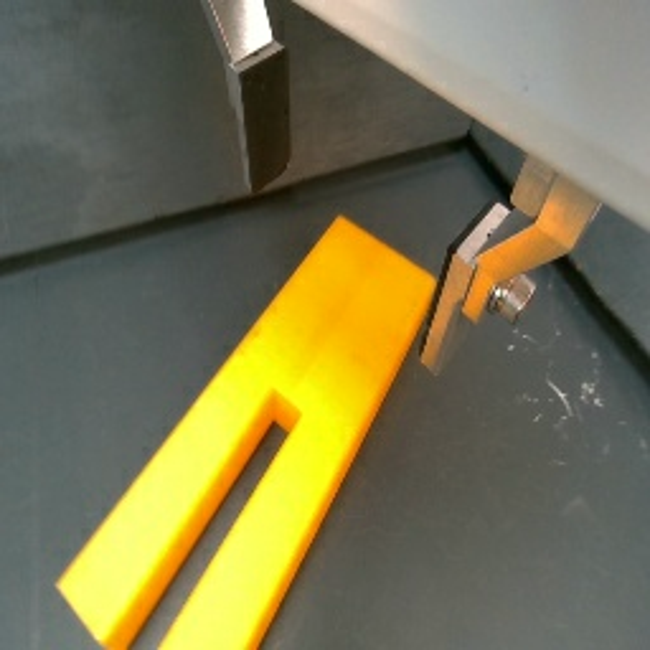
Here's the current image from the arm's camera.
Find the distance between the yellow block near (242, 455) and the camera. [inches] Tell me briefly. About 5.6 inches from the camera.
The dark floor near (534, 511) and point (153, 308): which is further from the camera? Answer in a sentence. My answer is point (153, 308).
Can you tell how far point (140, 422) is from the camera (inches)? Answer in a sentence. Its depth is about 6.2 inches.
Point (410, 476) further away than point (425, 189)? no
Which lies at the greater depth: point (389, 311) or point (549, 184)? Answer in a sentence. The more distant is point (389, 311).
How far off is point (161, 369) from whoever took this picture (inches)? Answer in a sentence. Point (161, 369) sits about 6.7 inches away.
